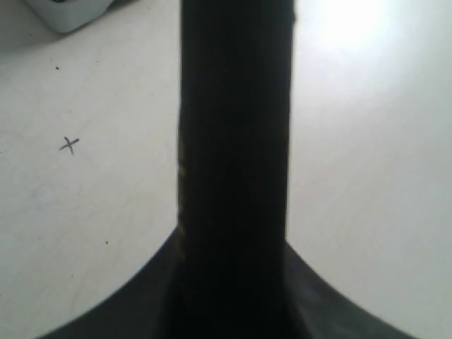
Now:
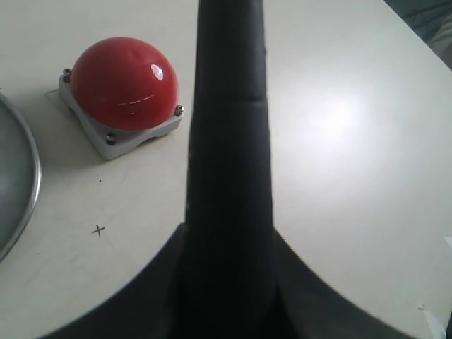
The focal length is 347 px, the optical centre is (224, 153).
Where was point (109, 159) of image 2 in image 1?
[66, 32]
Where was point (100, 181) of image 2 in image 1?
[58, 68]
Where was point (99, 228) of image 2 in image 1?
[69, 141]
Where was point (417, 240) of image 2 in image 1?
out of view
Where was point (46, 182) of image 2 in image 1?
out of view
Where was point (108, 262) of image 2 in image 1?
[94, 190]
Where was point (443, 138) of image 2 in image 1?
out of view
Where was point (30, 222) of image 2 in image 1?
out of view
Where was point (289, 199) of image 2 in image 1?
[343, 74]
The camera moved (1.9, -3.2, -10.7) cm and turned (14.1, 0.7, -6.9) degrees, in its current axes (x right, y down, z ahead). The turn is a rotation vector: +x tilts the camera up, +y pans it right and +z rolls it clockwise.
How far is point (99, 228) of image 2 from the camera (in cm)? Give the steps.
Same point in image 1: (69, 141)
Lens distortion: small
With the camera's turn undone = (69, 141) rotated by (-14.1, -0.7, 6.9) degrees = (59, 208)
Shift in x = 59 - 99 = -40 px
Pixels from centre = 59 - 224 = -165 px
Depth = (focal length * move right - pixels from centre * move ahead) / shift = (347 * 1.9 - (-165) * (-10.7)) / (-40) = (659.3 - 1765.5) / (-40) = -1106.2 / (-40) = 27.7 cm
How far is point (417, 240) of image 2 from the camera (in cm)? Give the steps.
Same point in image 1: out of view, so can't triangulate
Depth ≈ 42.9 cm
